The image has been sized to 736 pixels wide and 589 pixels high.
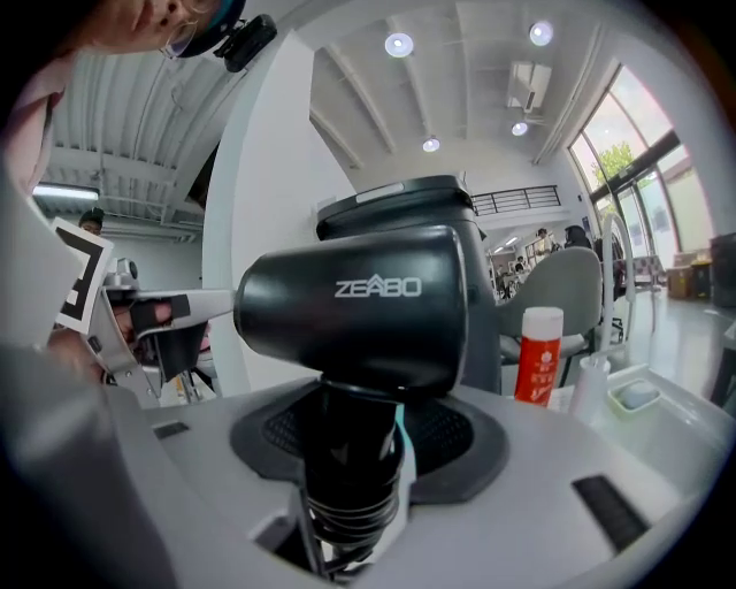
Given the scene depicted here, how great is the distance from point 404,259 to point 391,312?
24 millimetres

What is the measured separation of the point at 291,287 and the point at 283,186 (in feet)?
1.436

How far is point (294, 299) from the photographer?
3.46 inches

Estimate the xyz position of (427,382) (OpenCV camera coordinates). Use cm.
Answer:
(2.8, 4.3, 7.5)

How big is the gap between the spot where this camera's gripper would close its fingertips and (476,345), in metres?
0.428

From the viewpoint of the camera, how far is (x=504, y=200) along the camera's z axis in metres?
4.123

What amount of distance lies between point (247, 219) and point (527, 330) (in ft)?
1.697

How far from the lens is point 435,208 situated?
0.429 metres

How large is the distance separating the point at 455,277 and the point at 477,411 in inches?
2.29

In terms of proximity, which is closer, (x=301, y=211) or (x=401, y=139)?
(x=301, y=211)

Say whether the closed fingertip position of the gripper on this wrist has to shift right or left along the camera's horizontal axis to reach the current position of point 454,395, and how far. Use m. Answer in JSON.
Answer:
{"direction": "right", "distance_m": 0.050}

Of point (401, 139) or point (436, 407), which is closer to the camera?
point (436, 407)

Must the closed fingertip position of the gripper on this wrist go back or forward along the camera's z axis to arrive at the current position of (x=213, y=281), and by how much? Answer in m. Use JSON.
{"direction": "forward", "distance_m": 0.179}

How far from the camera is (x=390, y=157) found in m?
5.076

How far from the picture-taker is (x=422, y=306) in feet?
0.226

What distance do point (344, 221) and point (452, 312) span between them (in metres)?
0.494

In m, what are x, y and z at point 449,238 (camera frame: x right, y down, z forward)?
(0.037, -0.025, 0.074)

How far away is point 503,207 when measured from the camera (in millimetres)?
4229

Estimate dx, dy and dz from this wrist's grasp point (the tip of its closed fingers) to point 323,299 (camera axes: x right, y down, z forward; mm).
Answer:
(-15, -49, -24)

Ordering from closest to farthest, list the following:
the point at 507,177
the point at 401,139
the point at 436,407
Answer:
1. the point at 436,407
2. the point at 507,177
3. the point at 401,139

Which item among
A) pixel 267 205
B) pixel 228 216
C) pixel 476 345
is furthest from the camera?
pixel 476 345

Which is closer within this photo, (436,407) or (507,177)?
(436,407)

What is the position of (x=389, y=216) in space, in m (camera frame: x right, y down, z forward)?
(0.058, -0.210, 0.458)

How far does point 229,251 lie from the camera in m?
0.266

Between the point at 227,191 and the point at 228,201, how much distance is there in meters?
0.036

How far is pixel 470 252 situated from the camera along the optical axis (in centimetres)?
41.7

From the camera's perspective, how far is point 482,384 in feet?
1.305
